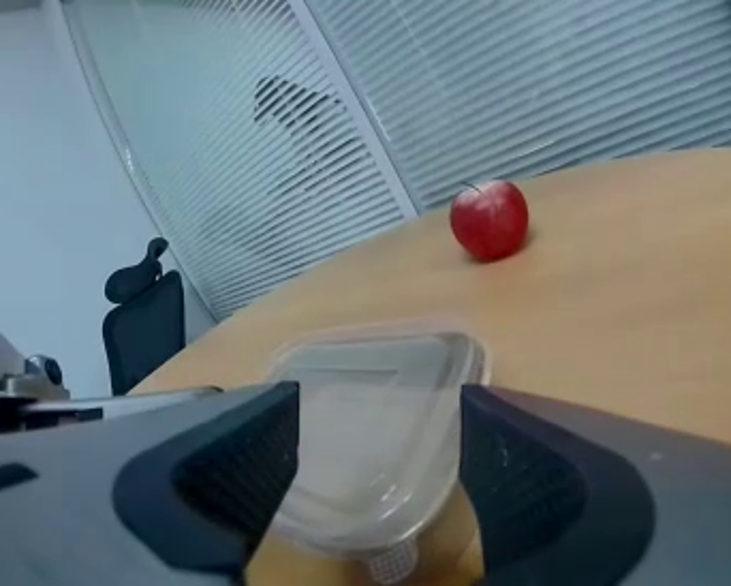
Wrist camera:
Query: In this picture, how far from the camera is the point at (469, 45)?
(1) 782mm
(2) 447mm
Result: (2) 447mm
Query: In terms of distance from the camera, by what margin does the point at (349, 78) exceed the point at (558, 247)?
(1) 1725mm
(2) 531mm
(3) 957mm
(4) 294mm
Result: (4) 294mm
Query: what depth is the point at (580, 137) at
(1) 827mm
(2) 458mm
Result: (2) 458mm
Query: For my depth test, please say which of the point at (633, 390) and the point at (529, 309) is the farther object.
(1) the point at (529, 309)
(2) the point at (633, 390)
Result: (1) the point at (529, 309)
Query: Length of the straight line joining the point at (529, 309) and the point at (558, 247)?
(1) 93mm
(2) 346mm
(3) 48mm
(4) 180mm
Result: (1) 93mm
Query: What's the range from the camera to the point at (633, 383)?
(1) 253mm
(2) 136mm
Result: (2) 136mm
